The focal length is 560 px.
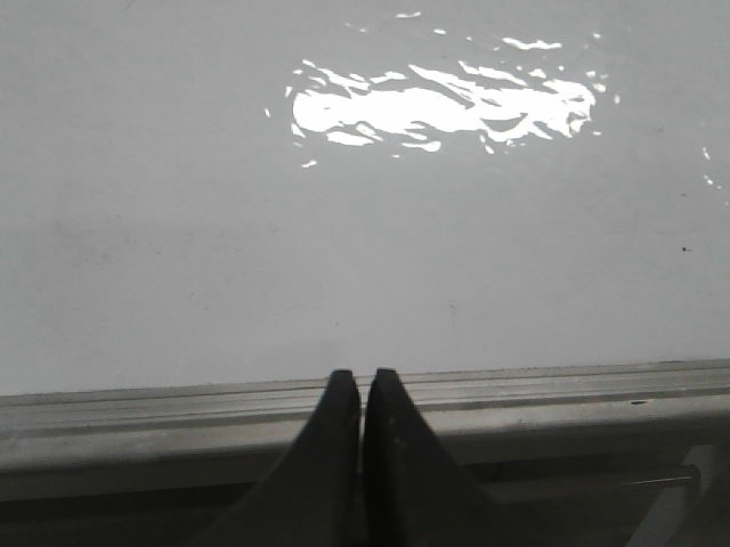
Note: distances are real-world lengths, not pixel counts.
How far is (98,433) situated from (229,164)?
83 mm

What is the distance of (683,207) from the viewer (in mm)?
190

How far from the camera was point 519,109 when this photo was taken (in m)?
0.190

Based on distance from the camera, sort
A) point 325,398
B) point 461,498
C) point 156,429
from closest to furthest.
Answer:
1. point 461,498
2. point 325,398
3. point 156,429

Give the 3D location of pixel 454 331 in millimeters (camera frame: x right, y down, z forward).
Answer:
(27, 24, 170)

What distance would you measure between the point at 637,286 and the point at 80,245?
16.8 centimetres

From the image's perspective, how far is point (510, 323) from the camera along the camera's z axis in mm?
172

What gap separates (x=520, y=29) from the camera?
194 mm

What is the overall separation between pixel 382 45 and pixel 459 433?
0.124 meters

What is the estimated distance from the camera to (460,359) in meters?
0.168

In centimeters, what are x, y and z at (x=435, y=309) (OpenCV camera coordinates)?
(2.1, 1.8, 17.0)

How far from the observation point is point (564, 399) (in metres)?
0.167

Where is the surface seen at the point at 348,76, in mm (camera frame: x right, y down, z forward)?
(-6, -56, 182)

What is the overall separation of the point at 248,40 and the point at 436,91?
0.062 meters

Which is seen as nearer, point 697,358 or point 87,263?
point 87,263

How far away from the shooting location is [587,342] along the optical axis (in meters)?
0.174

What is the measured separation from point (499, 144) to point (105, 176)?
12.2 centimetres

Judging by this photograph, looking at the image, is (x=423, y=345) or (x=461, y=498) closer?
(x=461, y=498)

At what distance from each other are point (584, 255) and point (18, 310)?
0.166 metres

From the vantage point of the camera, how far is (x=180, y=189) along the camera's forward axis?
0.168m

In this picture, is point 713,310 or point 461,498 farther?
point 713,310

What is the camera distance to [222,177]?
17.0 centimetres

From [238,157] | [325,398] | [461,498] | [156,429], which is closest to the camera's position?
[461,498]
